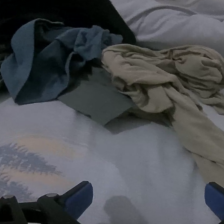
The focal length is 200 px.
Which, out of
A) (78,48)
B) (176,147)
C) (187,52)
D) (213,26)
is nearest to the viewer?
(176,147)

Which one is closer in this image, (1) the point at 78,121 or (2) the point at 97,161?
(2) the point at 97,161

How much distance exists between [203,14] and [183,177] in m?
0.72

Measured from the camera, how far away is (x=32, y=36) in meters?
0.27

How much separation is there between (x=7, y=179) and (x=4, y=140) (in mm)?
52

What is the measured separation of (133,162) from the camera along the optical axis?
0.20m

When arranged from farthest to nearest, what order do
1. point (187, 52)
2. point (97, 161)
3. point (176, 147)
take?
point (187, 52) → point (176, 147) → point (97, 161)

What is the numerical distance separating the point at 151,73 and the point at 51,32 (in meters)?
0.18

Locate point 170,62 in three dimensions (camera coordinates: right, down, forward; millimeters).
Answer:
(108, -95, 360)

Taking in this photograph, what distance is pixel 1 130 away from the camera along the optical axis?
20.6 centimetres

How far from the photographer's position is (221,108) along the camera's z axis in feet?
1.13

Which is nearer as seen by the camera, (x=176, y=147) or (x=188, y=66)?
(x=176, y=147)

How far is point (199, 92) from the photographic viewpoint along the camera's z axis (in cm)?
35.5

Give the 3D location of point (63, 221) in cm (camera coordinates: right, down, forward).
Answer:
(-2.2, 4.3, 7.1)

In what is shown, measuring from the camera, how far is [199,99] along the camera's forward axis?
353 millimetres

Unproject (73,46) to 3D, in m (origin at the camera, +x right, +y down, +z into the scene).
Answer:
(-0.067, -0.107, 0.313)

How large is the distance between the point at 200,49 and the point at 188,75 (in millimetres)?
58

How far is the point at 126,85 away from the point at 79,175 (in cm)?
12.6

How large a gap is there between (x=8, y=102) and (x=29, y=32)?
10.8 cm

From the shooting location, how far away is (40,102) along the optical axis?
0.862ft

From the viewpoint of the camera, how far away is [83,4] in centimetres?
41.6

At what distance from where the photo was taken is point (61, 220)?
0.07m

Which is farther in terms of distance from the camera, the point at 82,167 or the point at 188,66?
the point at 188,66
